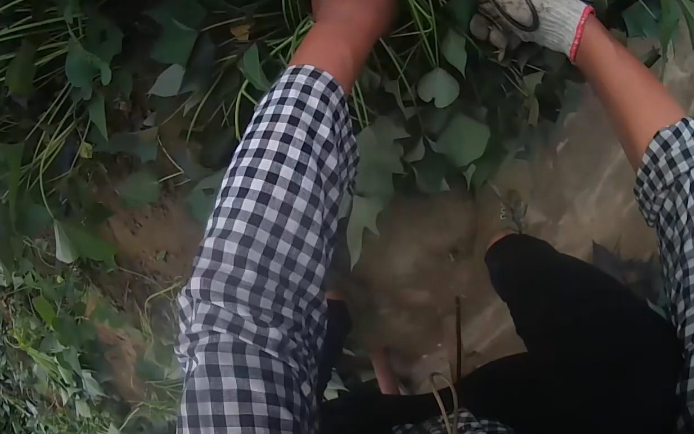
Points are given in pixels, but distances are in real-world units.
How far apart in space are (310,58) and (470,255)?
466mm

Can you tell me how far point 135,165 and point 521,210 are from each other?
585 millimetres

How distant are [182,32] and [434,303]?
23.78 inches

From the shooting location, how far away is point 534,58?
1.085 ft

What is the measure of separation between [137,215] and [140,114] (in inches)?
6.64

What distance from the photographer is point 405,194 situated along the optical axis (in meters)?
0.565

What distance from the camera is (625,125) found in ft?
0.688

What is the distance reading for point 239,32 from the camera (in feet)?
1.086

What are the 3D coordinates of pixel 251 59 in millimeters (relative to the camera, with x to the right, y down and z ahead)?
(-87, -142, 283)

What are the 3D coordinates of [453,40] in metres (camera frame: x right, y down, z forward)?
(0.118, -0.195, 0.336)

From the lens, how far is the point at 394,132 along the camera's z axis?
15.24 inches

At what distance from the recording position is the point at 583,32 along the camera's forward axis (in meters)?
0.218

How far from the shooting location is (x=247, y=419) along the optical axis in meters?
0.157

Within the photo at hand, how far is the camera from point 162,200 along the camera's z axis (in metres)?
0.471

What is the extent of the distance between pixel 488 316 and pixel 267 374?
1.993 ft

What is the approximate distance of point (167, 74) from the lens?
304mm

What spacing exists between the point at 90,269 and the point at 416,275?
628 millimetres

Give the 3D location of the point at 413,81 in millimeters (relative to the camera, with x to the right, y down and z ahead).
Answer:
(78, -161, 384)
